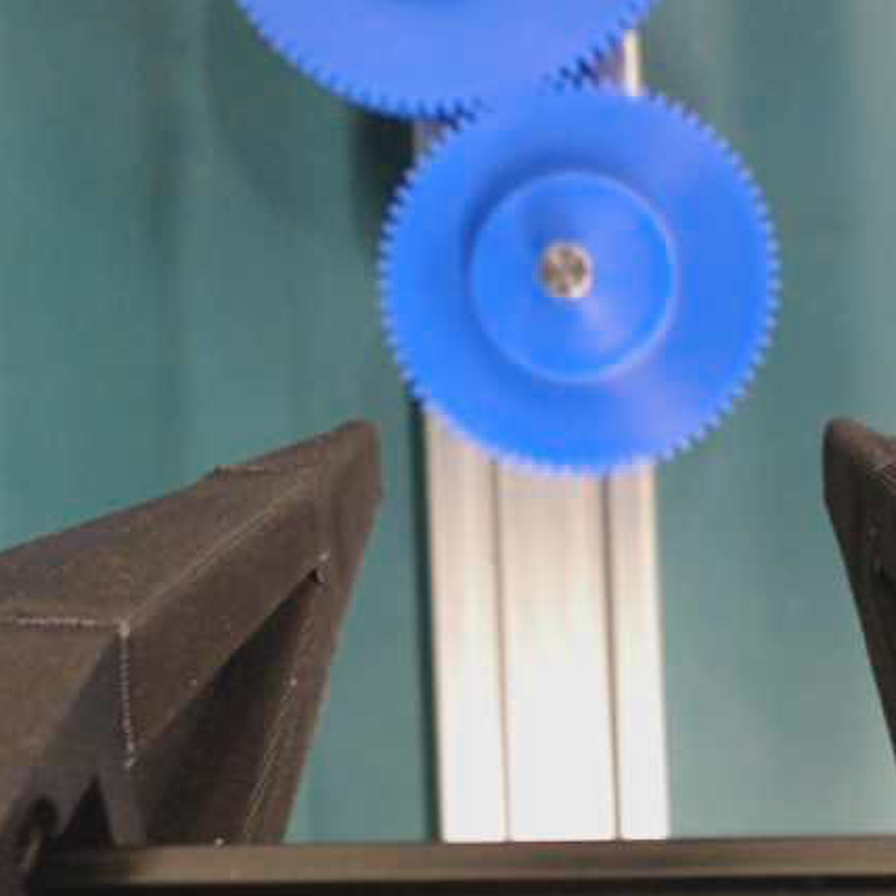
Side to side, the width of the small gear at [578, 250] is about 10.0 centimetres.
